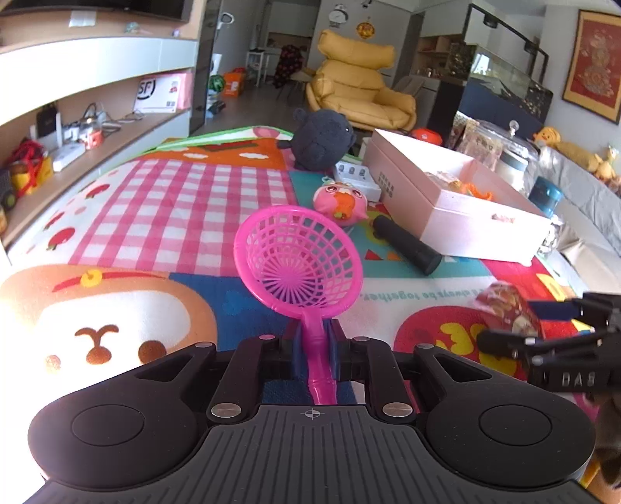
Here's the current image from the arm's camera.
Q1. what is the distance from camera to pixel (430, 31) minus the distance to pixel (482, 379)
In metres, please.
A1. ~3.22 metres.

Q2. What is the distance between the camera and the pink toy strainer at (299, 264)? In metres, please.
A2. ~0.17 metres.

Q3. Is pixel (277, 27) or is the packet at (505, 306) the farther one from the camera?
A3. Pixel (277, 27).

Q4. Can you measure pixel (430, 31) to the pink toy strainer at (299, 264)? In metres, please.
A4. ~5.07 metres.

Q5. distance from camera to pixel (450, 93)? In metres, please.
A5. ~1.89 metres.

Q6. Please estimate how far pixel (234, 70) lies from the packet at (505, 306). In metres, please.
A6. ~4.50 metres.

